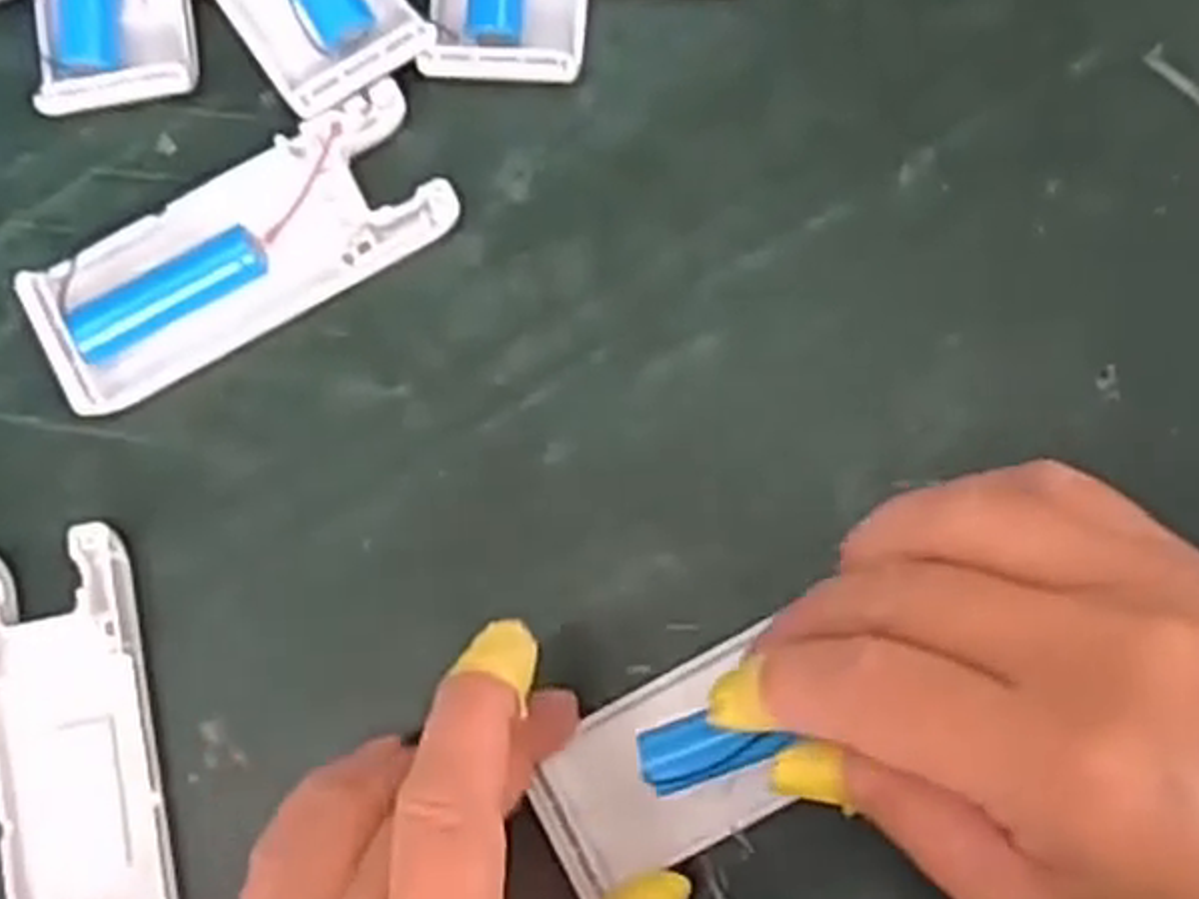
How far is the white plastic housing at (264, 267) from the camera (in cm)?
33.5
